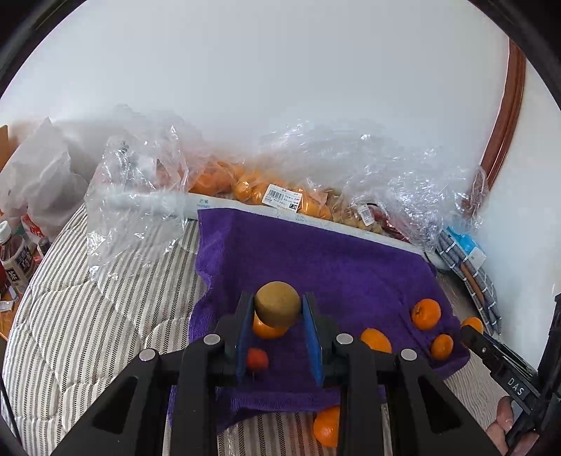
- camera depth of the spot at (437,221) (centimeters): 32.7
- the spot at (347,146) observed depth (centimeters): 36.2
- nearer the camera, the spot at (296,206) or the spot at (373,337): spot at (373,337)
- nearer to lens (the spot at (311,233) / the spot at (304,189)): spot at (311,233)
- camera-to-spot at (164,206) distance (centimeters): 22.8
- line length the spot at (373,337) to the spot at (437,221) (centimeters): 28.9
